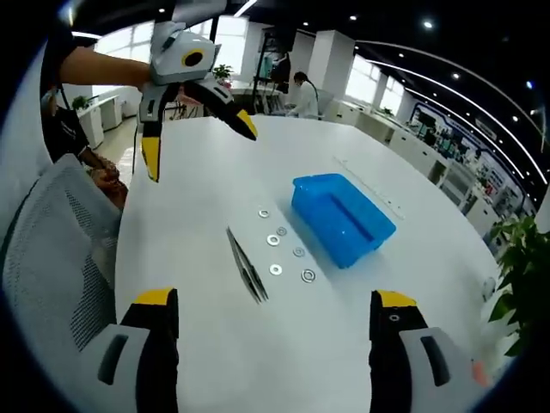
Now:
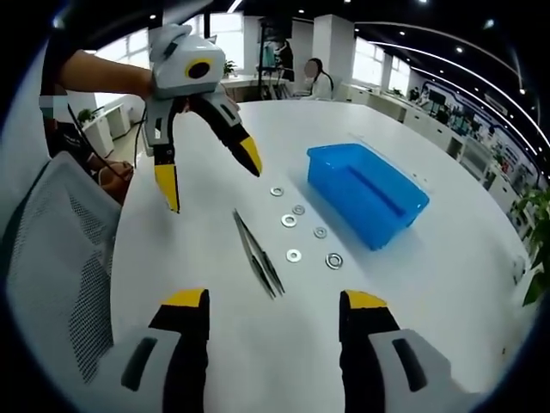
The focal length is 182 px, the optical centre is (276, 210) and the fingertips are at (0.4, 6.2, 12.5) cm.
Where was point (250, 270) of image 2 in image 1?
[240, 280]
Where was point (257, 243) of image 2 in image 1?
[246, 258]
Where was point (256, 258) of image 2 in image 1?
[246, 270]
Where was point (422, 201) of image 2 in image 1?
[389, 229]
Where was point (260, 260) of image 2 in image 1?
[249, 272]
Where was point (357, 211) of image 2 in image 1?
[330, 236]
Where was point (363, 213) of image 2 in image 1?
[336, 239]
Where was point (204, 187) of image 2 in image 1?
[200, 202]
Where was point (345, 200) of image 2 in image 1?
[322, 227]
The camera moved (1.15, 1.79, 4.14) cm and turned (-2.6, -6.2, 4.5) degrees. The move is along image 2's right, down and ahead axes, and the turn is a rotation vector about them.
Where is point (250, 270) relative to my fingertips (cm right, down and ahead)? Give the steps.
Same point in image 1: (240, 280)
Lens distortion: too large to triangulate
Depth ≈ 17.5 cm
Right of the camera ≈ -2.6 cm
Down from the camera ≈ 6.1 cm
Offset = (right, down, depth) − fingertips = (-2.6, 6.1, 17.5) − (0.4, 6.2, 12.5) = (-3.0, -0.1, 5.0) cm
Is that point where the fingertips would close? no
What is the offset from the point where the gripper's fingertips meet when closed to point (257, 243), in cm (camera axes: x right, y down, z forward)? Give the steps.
Same point in image 1: (246, 258)
Lens distortion: too large to triangulate
Depth ≈ 19.7 cm
Right of the camera = (x − centre x) × depth ÷ focal length = (257 − 276) × 19.7 ÷ 182 = -2.1 cm
Down from the camera = (y − centre y) × depth ÷ focal length = (243 − 210) × 19.7 ÷ 182 = 3.6 cm
Offset = (right, down, depth) − fingertips = (-2.1, 3.6, 19.7) − (0.4, 6.2, 12.5) = (-2.5, -2.6, 7.2) cm
Is that point where the fingertips would close? no
